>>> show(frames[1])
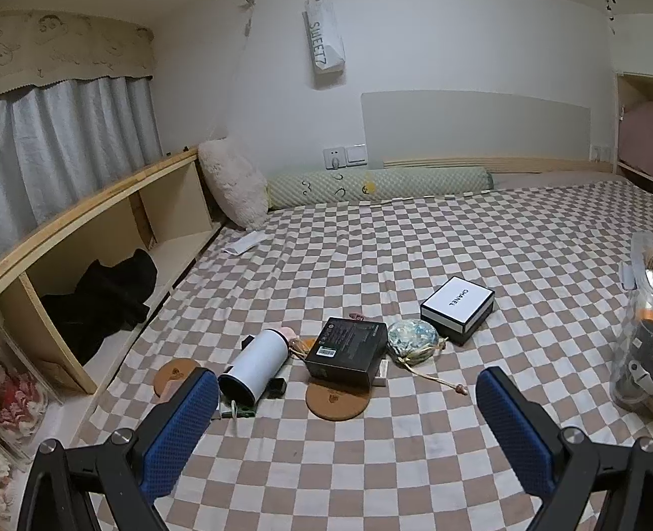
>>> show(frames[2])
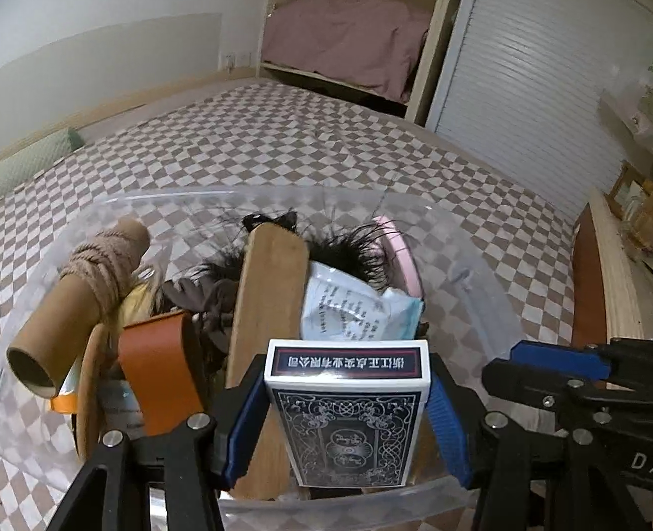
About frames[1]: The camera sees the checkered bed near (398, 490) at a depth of 28.2 centimeters.
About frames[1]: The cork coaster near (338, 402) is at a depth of 41.6 centimeters.
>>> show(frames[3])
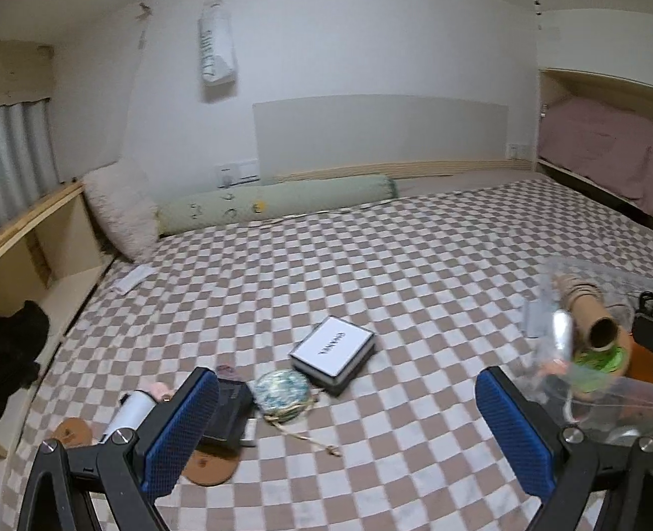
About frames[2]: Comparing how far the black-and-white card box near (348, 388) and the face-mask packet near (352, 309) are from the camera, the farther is the face-mask packet.
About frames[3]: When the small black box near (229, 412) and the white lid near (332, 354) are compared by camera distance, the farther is the white lid.
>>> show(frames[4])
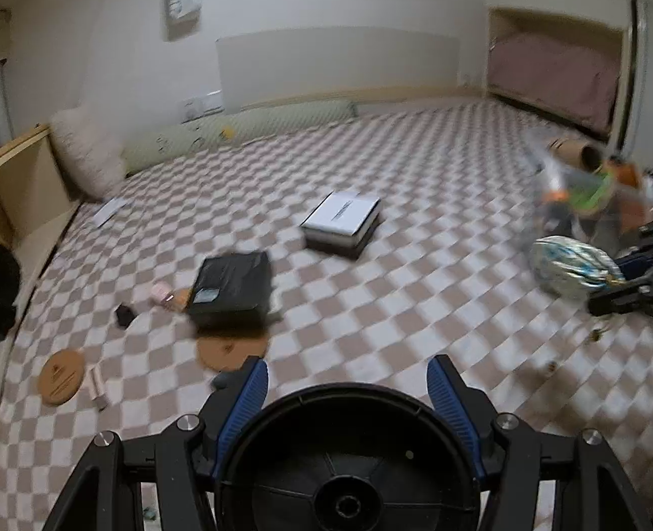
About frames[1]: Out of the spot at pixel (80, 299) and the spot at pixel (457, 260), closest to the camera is the spot at pixel (80, 299).
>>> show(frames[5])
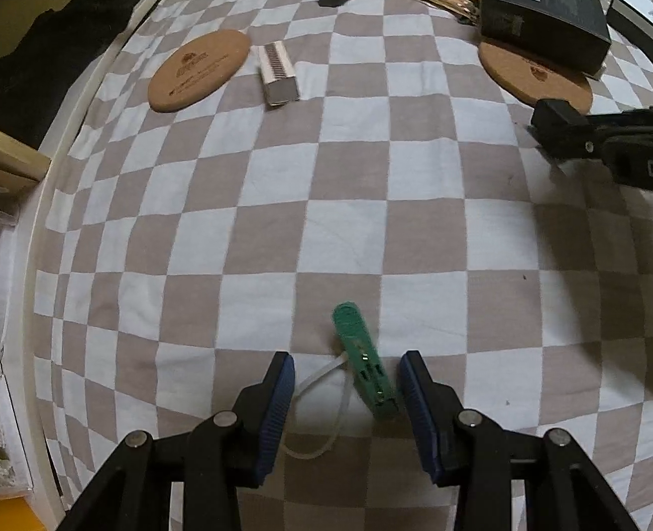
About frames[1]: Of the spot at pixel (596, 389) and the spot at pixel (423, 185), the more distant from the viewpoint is the spot at pixel (423, 185).
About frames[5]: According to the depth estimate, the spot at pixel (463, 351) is 12.2 centimeters from the camera.
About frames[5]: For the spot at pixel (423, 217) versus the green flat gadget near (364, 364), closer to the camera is the green flat gadget near (364, 364).
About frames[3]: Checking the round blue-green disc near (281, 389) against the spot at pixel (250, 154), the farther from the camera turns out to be the spot at pixel (250, 154).
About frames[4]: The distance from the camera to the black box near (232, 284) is 37.3 centimeters.
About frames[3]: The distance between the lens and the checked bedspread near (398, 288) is 67.4 centimeters.
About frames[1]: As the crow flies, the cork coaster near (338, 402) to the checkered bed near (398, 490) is 16.1 centimeters.
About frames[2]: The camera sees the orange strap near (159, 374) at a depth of 13.4 centimeters.
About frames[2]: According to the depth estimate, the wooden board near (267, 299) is 18.2 centimeters from the camera.
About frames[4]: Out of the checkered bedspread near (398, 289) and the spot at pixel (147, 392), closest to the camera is the spot at pixel (147, 392).
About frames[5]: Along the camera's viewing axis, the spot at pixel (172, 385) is 14.3 centimeters out.
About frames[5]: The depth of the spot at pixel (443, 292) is 13.1 centimeters.
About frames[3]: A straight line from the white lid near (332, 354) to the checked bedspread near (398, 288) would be 26.7 centimeters long.
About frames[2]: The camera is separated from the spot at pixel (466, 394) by 8.2 centimeters.
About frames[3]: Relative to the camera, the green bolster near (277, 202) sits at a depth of 106.5 centimeters.
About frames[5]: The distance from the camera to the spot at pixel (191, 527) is 4.0 centimeters.
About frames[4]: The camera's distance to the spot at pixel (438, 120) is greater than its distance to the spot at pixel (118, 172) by 29.5 centimeters.
